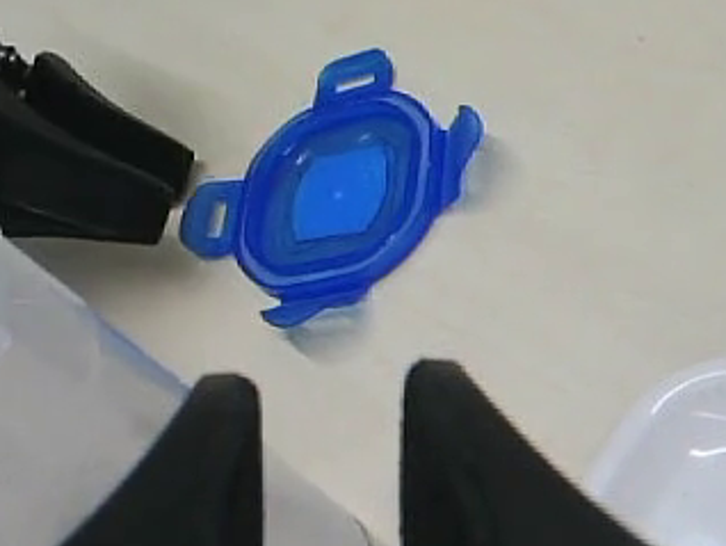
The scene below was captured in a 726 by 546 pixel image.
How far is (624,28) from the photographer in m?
0.381

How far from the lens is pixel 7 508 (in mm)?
212

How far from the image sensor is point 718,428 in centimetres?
29.5

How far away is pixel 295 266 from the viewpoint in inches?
15.52

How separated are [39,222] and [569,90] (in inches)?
7.41

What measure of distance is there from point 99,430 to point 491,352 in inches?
5.79

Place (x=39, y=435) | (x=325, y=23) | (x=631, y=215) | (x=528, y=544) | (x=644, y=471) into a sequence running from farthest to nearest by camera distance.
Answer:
(x=325, y=23), (x=631, y=215), (x=644, y=471), (x=39, y=435), (x=528, y=544)

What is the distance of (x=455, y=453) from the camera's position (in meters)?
0.096

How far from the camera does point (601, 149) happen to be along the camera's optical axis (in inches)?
14.18

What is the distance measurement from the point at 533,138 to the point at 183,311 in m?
0.142

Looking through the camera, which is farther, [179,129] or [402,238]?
[179,129]

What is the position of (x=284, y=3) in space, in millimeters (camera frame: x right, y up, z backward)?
(-34, 117, -482)

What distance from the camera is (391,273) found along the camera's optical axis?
0.377 meters

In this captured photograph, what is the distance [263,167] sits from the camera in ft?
1.394

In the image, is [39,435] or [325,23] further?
[325,23]

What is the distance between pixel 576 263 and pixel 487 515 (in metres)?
0.264

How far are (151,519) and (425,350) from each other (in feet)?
0.894

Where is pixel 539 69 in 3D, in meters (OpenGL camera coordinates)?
(0.061, 0.070, -0.390)

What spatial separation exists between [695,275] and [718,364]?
0.112ft

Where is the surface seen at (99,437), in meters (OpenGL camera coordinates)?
(-0.053, -0.033, -0.228)

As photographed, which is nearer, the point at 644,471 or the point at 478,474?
the point at 478,474

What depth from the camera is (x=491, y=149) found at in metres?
0.382

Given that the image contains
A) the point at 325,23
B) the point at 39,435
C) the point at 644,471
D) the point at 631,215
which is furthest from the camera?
the point at 325,23
